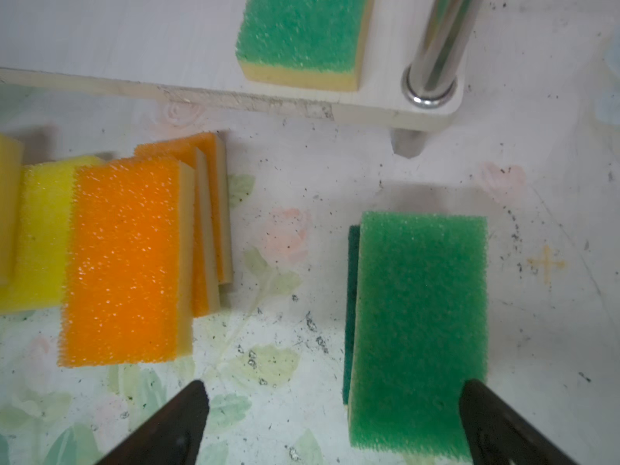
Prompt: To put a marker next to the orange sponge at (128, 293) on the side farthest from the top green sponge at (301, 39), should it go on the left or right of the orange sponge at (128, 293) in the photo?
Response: left

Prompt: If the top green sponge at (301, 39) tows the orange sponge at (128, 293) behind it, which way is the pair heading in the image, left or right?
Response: right

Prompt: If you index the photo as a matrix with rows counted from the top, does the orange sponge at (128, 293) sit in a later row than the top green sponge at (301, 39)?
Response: yes

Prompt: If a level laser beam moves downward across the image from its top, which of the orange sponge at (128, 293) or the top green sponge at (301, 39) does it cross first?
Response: the top green sponge

